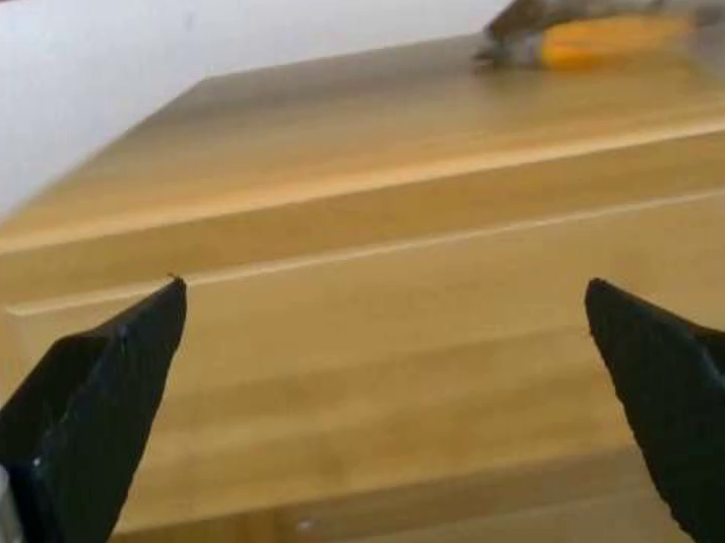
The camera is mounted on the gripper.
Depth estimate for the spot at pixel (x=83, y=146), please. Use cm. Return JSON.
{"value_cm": 69.7}
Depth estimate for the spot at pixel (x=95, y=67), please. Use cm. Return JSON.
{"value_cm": 67.1}
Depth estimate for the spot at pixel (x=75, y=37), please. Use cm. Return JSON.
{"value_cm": 65.9}
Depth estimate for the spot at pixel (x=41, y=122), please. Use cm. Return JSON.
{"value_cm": 68.4}
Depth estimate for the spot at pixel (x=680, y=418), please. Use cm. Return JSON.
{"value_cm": 9.3}
